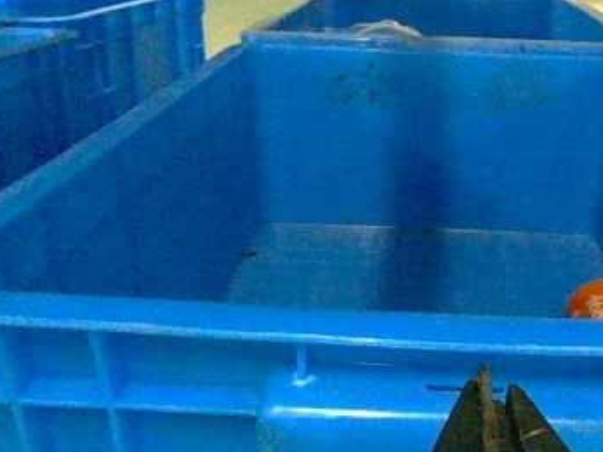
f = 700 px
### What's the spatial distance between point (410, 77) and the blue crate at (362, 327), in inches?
Somewhere around 16 inches.

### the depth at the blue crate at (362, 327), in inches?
That's 7 inches.

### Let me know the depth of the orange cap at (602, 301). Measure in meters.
I'd estimate 0.40 meters.

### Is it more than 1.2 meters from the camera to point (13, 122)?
No

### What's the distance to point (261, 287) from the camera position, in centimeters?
The depth is 52 centimeters.

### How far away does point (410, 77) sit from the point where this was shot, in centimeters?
Point (410, 77) sits about 55 centimeters away.

